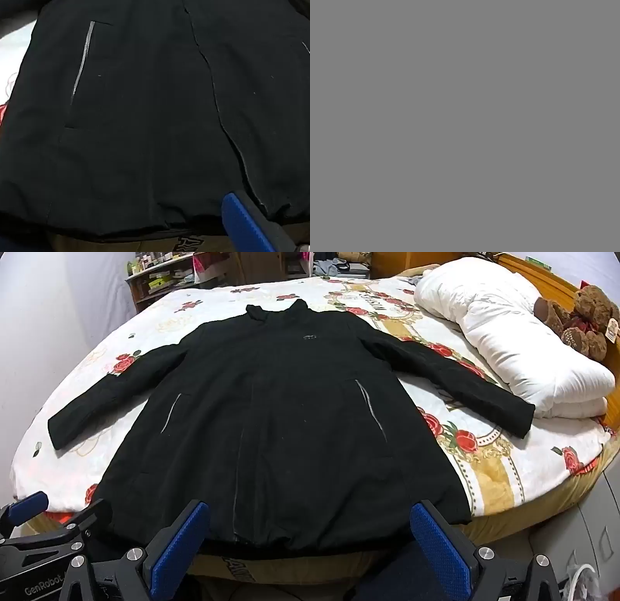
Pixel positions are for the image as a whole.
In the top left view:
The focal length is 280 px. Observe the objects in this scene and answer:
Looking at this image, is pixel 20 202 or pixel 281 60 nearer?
pixel 20 202

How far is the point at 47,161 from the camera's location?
0.237m

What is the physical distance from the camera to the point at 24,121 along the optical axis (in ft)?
0.829

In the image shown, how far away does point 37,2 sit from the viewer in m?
0.394

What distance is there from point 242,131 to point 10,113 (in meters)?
0.244

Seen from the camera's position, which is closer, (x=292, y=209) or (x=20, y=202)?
(x=20, y=202)

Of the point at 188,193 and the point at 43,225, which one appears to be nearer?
the point at 43,225

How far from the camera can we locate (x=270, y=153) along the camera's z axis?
0.913ft

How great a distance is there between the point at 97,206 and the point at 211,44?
0.257m

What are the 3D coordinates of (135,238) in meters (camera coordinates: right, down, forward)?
(-0.014, 0.097, 0.225)

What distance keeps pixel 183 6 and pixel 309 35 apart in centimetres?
23.9

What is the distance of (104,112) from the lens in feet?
0.935

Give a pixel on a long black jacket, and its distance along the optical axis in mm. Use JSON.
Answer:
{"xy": [155, 72], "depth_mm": 318}

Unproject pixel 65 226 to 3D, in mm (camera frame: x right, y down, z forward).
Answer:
(-69, 83, 206)

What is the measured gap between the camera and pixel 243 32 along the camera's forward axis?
388mm

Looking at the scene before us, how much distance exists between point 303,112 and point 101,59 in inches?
10.25

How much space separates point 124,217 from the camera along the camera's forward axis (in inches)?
8.82

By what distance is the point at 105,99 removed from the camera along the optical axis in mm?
295
